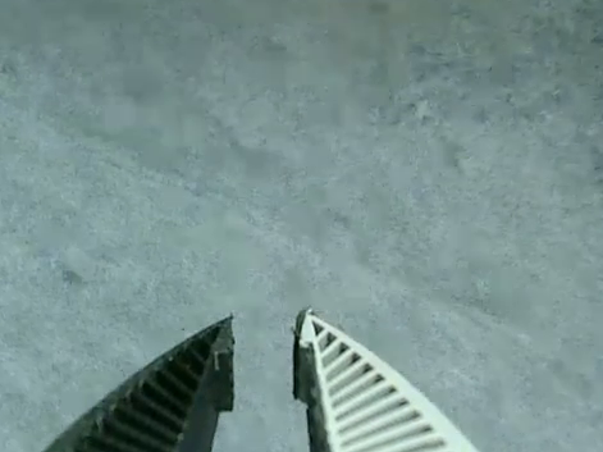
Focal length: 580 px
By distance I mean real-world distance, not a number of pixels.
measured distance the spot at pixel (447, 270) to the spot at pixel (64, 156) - 20.2 centimetres
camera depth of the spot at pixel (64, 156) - 30.1 centimetres
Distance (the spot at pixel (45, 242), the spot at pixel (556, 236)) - 24.1 centimetres
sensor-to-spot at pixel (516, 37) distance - 28.2 centimetres
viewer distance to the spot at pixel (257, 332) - 26.0 centimetres
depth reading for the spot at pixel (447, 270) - 25.5 centimetres
